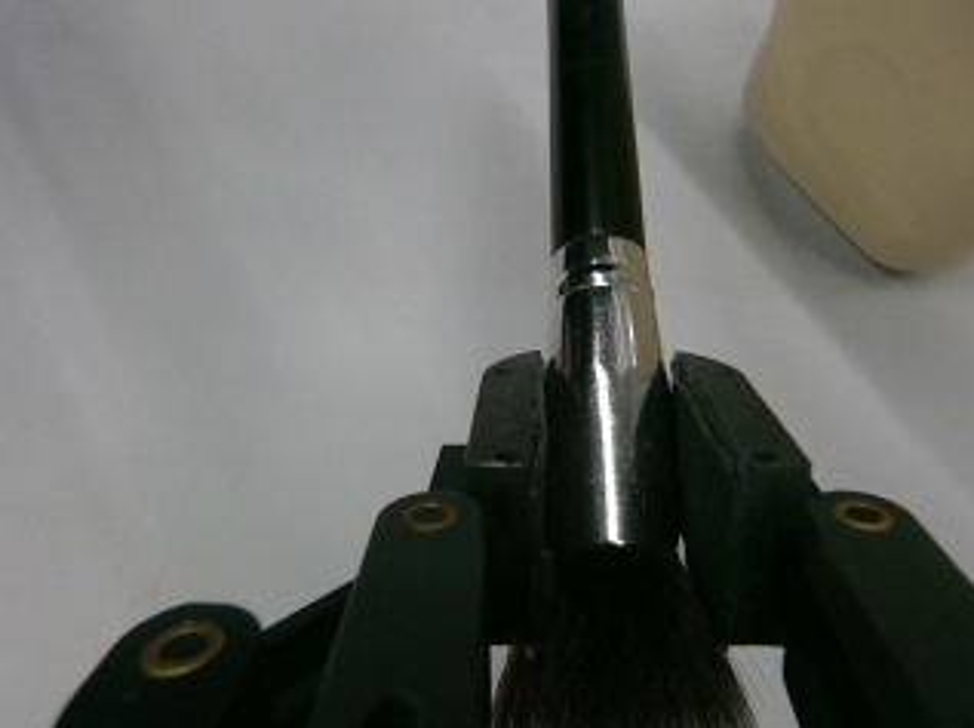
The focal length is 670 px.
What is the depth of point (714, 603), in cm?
7.5
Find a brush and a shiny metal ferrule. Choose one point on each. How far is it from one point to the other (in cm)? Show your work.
Brush: at (622, 671), depth ≈ 7.0 cm
Shiny metal ferrule: at (609, 493), depth ≈ 8.1 cm
Difference in the image plane ≈ 1.7 cm
Depth difference = 8.1 − 7.0 = 1.1 cm
Distance = √(difference in the image plane² + depth difference²) = √(1.7² + 1.1²) = 2.0 cm
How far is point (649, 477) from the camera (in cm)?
8.2
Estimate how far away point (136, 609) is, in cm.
15.5
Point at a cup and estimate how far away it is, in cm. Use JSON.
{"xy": [938, 109], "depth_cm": 13.7}
